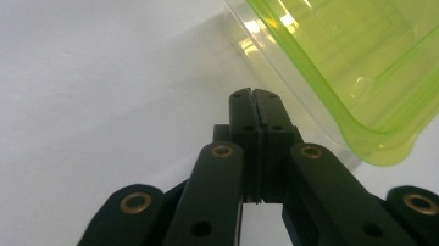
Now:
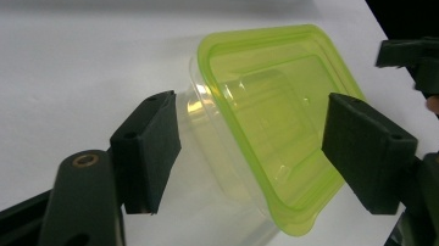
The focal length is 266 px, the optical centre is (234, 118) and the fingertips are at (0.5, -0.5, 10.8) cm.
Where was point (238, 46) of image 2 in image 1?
out of view
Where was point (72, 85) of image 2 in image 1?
[99, 31]
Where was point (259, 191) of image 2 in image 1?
[329, 117]
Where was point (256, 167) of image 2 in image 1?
[323, 89]
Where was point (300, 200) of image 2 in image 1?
[390, 119]
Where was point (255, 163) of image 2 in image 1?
[321, 85]
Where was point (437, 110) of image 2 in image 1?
out of view
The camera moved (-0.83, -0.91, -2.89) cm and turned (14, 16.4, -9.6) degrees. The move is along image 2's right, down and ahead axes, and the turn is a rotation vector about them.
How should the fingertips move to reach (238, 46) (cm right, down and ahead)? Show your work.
In image 1: out of view, so can't triangulate
Depth by eye ~ 16.1 cm
Right of the camera = (x - centre x) * depth / focal length = (238 - 234) * 16.1 / 266 = 0.2 cm
Down from the camera = (y - centre y) * depth / focal length = (46 - 118) * 16.1 / 266 = -4.4 cm
Offset = (right, down, depth) - fingertips = (0.2, -4.4, 16.1) - (0.5, -0.5, 10.8) = (-0.3, -3.9, 5.3) cm
Would the fingertips close on that exact spot? no
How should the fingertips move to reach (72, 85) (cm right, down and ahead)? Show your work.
In image 1: (99, 31)
Lens distortion: small
Without the rotation = (99, 31) rotated by (-14, -16.4, 9.6) degrees = (13, 58)
Parallax in x = 13 - 72 = -59 px
Pixels from centre = 13 - 234 = -221 px
Depth = (focal length * move right - pixels from centre * move ahead) / parallax = (266 * (-0.83) - (-221) * (-2.89)) / (-59) = (-220.78 - 638.69) / (-59) = -859.47 / (-59) = 14.6 cm
Right of the camera = (x - centre x) * depth / focal length = (72 - 234) * 14.6 / 266 = -8.9 cm
Down from the camera = (y - centre y) * depth / focal length = (85 - 118) * 14.6 / 266 = -1.8 cm
Offset = (right, down, depth) - fingertips = (-8.9, -1.8, 14.6) - (0.5, -0.5, 10.8) = (-9.4, -1.3, 3.8) cm
Would the fingertips close on that exact spot? no
